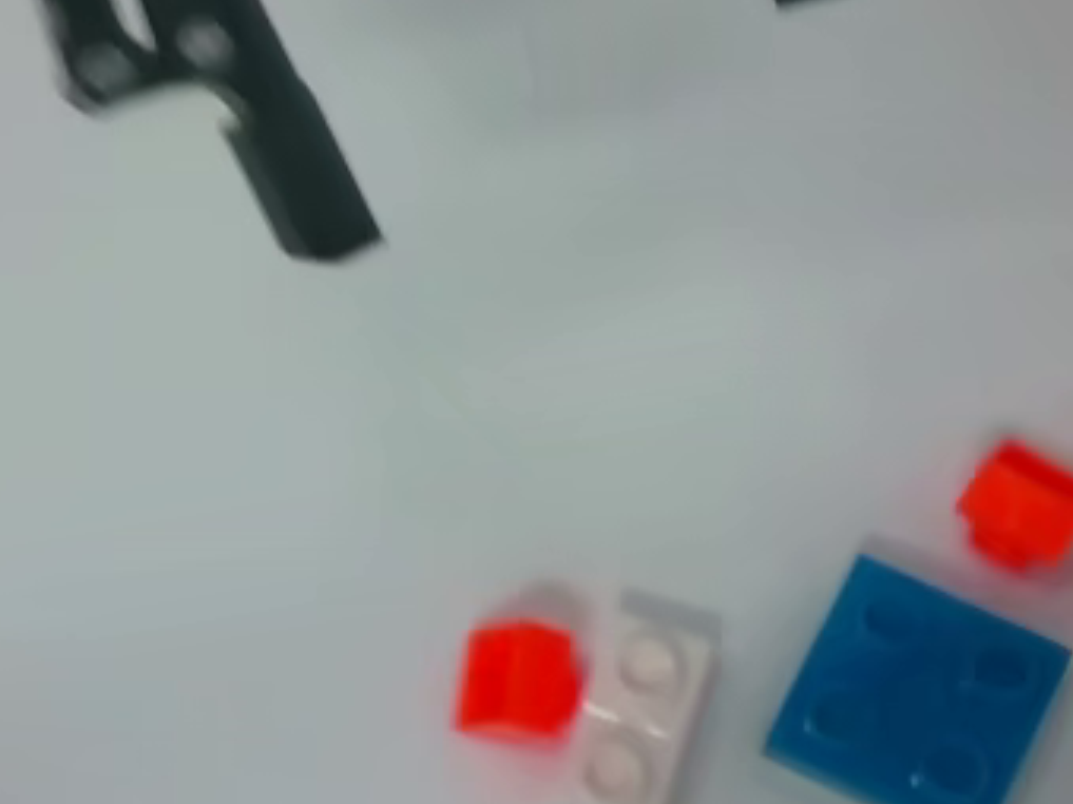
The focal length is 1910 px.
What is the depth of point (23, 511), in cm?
31.4
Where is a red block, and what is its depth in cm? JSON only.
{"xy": [514, 682], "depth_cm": 27.7}
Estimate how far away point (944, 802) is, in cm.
26.3
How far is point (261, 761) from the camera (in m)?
0.292
